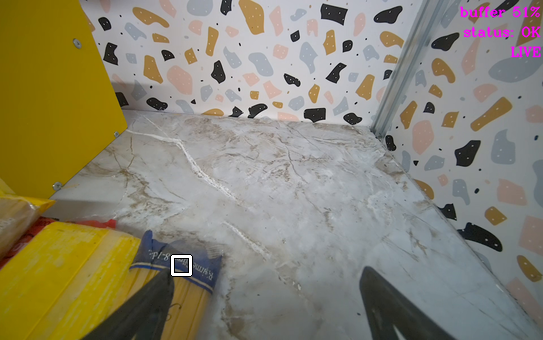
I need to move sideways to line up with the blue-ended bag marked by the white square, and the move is 68 mm left.
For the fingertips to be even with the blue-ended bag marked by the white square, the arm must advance 44 mm.
